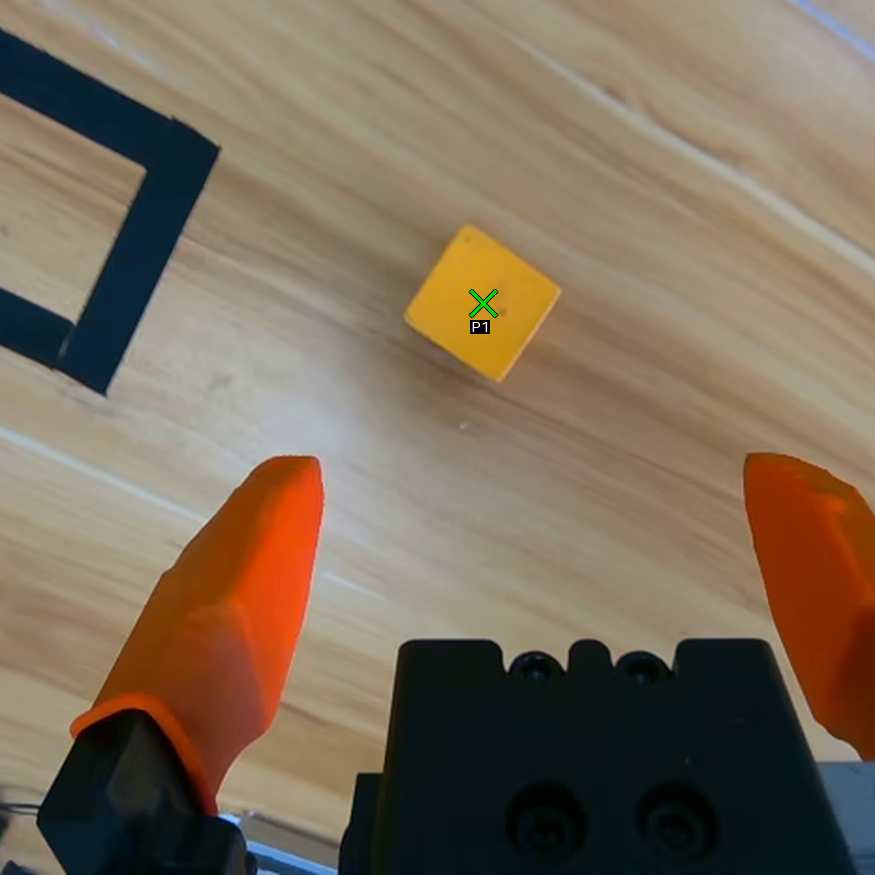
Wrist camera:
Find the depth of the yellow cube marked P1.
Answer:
250 millimetres
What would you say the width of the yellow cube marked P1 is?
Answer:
41 millimetres
